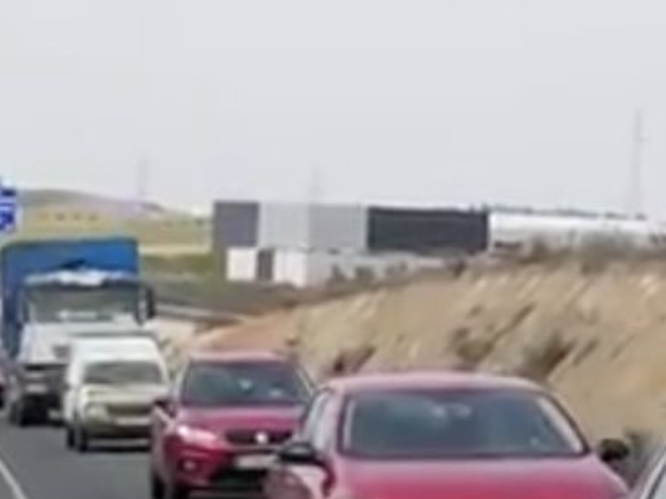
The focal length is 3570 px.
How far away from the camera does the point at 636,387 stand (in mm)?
60973

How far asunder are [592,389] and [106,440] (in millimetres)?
13378

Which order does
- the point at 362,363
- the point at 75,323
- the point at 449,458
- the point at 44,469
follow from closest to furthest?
the point at 449,458 → the point at 44,469 → the point at 75,323 → the point at 362,363

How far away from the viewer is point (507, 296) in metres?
77.3

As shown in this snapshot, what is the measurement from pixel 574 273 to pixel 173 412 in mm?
38130

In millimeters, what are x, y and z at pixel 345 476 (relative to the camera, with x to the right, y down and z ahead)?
(67, 1209, 19087)

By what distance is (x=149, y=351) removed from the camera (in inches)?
2137

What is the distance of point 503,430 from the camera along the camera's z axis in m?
20.0

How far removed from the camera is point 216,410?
35958 millimetres

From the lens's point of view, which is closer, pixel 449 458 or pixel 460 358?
pixel 449 458

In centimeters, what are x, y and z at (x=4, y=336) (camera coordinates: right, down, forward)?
(-651, 173, 7070)

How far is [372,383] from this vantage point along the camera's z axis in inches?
810

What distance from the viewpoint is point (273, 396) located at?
1467 inches

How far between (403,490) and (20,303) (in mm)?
48432

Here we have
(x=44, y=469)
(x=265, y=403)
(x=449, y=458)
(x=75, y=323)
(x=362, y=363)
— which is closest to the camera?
(x=449, y=458)

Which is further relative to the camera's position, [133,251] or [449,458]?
[133,251]

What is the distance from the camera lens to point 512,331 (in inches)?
2890

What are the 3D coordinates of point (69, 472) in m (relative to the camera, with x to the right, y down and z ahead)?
(-3.28, 2.78, 44.54)

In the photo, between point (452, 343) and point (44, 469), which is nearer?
point (44, 469)

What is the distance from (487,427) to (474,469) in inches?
38.9

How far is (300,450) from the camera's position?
2044 cm

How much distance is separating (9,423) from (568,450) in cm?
4699

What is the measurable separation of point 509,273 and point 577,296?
8.35 metres
